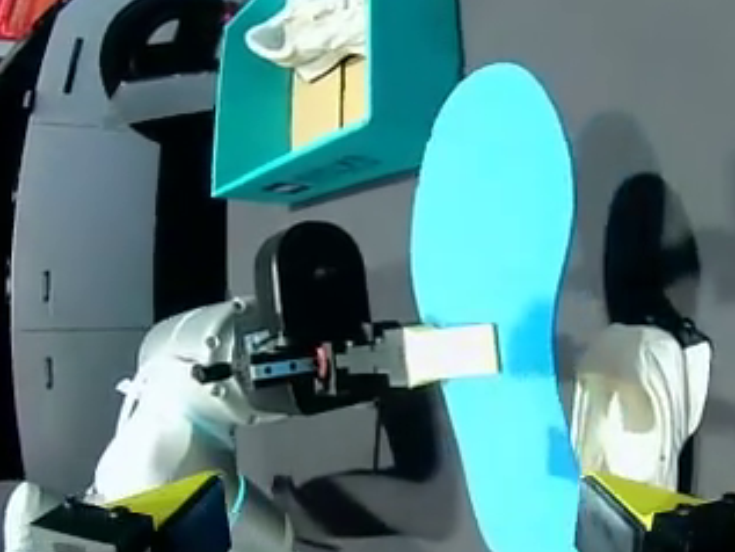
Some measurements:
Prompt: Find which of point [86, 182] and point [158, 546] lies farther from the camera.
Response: Point [86, 182].

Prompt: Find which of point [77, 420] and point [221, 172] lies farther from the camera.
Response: Point [77, 420].

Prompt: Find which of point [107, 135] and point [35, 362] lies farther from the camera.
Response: Point [107, 135].

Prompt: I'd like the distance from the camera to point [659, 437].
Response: 0.27 metres.

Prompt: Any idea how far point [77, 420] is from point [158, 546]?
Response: 2.60 metres.

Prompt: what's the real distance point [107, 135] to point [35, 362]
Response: 1.23 metres.

